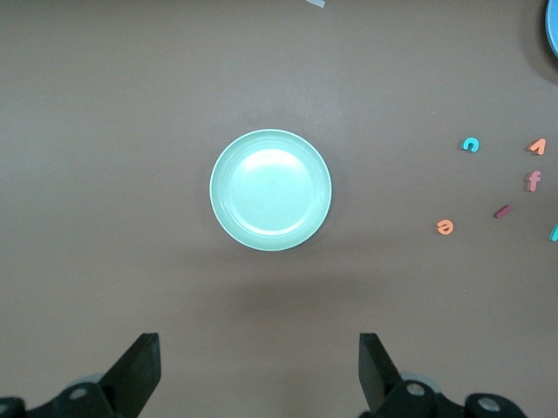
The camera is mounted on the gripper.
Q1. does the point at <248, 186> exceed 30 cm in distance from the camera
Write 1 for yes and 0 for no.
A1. 1

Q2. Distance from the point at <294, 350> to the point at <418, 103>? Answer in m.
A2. ~0.475 m

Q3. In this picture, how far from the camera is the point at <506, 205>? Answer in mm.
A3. ~564 mm

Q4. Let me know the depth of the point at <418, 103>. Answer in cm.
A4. ~54.8 cm

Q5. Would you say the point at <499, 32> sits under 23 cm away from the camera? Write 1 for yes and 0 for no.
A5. 0

